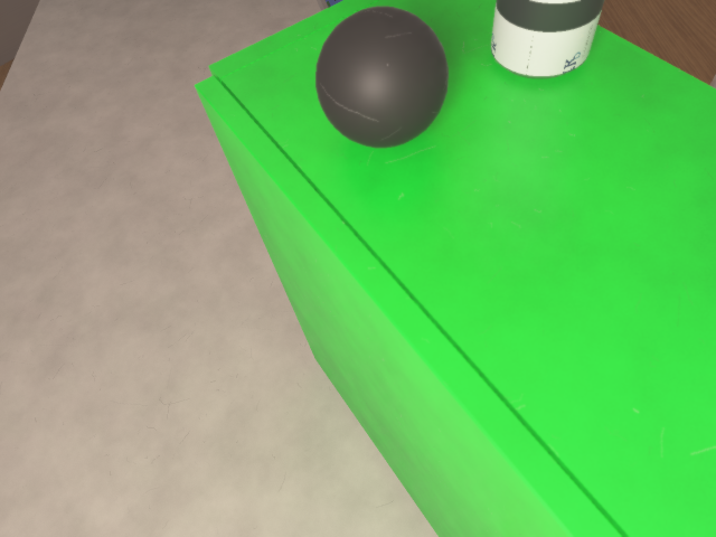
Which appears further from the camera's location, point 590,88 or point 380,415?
point 380,415

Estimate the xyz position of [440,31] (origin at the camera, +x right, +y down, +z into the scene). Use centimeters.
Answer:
(5.0, -14.4, 31.9)

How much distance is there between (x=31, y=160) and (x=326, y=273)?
0.891 meters

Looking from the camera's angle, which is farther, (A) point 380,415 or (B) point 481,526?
(A) point 380,415

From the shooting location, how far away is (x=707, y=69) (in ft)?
6.933

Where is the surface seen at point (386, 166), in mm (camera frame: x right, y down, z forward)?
(14, -51, 263)

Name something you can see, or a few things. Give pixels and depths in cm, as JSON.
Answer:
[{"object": "ball", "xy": [382, 76], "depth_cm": 22.1}]

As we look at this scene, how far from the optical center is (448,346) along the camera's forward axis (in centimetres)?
20.7

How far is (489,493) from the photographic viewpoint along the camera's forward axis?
233 mm

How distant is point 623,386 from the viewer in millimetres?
191

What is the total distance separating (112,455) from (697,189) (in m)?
0.652

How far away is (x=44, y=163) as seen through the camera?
3.056ft

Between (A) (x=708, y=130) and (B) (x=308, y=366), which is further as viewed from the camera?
(B) (x=308, y=366)

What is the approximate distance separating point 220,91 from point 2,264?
0.696 metres

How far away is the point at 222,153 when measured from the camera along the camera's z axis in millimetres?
896

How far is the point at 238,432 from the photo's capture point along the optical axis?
0.629 metres

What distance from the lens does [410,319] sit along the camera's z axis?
215mm
